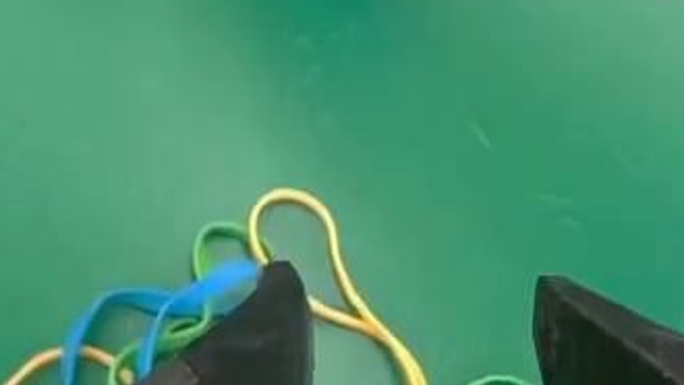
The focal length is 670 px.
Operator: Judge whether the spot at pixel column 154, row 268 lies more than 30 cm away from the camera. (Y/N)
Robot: N
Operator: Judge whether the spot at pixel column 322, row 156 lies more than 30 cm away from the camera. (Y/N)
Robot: N
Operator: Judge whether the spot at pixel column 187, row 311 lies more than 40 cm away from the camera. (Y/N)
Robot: N
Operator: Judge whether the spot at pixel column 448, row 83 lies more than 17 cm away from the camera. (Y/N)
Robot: Y
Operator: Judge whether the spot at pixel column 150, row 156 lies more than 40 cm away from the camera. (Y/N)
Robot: N
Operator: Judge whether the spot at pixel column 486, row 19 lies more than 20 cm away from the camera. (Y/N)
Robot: Y
